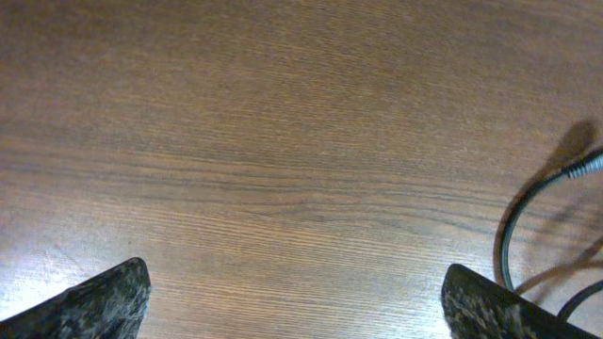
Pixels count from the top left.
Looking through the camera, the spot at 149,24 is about 199 mm away.
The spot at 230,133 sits 209 mm from the camera.
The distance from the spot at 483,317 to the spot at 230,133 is 175 mm.
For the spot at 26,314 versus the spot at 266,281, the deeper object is the spot at 266,281.
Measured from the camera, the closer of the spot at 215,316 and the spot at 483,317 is the spot at 483,317.
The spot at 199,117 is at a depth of 207 mm.
